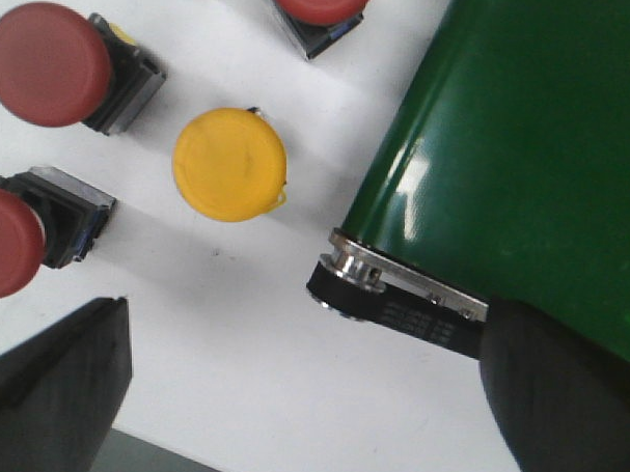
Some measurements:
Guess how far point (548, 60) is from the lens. 7 inches
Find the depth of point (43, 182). 8 inches
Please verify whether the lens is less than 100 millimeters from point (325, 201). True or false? false
